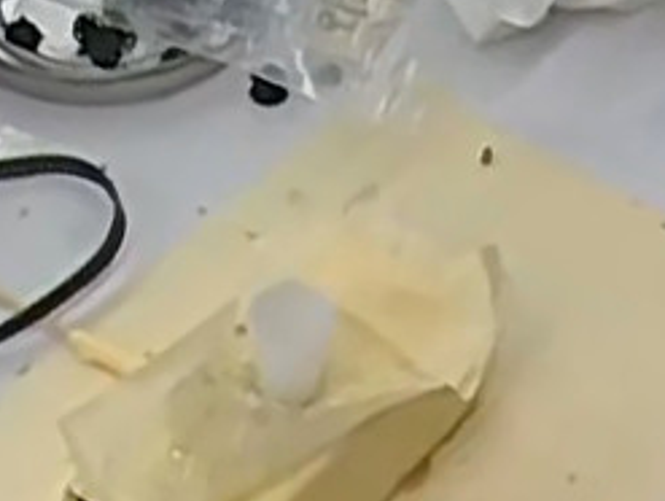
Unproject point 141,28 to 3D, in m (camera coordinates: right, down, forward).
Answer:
(-0.043, -0.050, 0.373)

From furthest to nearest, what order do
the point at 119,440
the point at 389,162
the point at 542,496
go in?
the point at 389,162 → the point at 542,496 → the point at 119,440

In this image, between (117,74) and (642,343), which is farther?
(117,74)

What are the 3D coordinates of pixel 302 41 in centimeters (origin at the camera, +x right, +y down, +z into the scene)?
(-0.6, -4.6, 36.1)

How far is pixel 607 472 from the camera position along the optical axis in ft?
1.009

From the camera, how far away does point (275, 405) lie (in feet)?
0.899

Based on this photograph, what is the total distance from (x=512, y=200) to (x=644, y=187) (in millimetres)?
29

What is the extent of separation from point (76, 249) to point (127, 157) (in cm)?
2.9

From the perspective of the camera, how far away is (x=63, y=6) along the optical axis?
0.379m

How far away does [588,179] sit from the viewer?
0.357 m

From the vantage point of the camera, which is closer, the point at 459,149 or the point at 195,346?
the point at 195,346

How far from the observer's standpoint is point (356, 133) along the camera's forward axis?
1.162 ft

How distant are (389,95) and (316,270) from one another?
7.5 cm

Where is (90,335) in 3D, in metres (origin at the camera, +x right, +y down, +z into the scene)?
(-0.047, 0.017, 0.324)

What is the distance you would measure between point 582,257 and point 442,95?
4.9cm

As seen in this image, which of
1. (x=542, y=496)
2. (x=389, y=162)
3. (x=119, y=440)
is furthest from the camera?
(x=389, y=162)

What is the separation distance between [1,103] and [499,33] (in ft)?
0.377

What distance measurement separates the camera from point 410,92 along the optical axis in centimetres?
35.8

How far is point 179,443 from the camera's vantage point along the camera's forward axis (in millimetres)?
271

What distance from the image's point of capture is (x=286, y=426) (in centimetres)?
27.2

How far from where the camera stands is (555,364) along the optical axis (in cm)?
32.1

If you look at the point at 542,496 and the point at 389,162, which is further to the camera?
the point at 389,162

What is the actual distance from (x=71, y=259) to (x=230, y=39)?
0.062 meters
